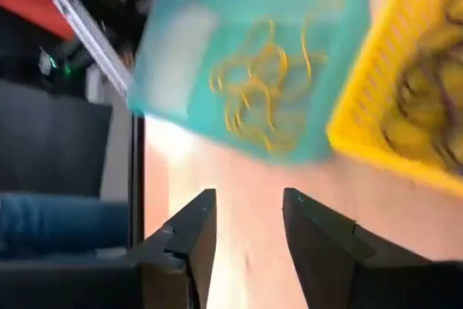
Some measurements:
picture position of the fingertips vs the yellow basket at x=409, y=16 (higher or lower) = lower
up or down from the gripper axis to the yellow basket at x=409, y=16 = up
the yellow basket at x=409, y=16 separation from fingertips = 131 millimeters
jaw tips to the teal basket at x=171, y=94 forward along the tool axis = 200 millimeters
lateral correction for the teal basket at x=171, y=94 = left
